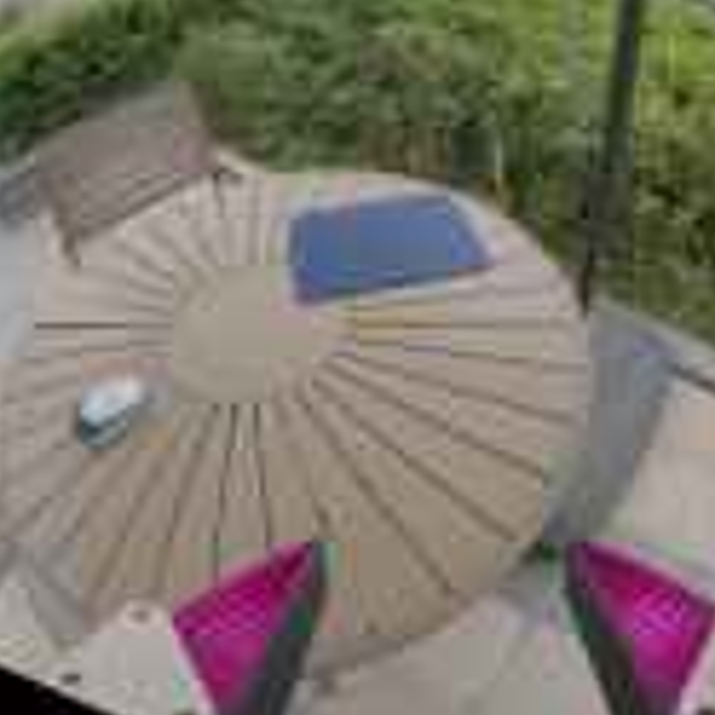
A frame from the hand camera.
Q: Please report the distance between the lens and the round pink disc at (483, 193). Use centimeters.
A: Can't see any round pink disc.
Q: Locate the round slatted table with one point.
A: (296, 435)
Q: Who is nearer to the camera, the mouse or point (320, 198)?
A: The mouse.
